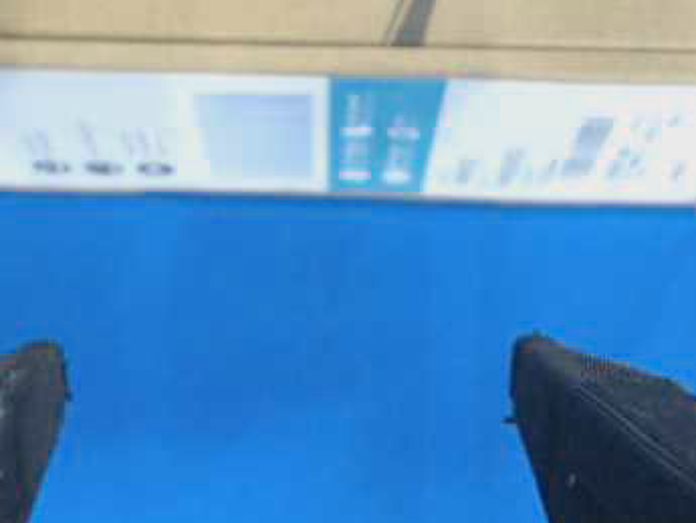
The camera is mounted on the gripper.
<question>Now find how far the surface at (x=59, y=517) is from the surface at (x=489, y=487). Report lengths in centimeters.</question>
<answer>9.5 cm</answer>
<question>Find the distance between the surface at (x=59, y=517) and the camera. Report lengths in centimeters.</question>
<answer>28.0 cm</answer>
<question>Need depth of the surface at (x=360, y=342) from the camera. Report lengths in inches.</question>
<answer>11.6 in</answer>
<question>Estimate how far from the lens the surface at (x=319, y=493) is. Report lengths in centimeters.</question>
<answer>28.3 cm</answer>
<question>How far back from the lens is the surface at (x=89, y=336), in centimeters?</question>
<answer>29.3 cm</answer>
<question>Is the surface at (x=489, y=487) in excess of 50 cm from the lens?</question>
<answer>No</answer>
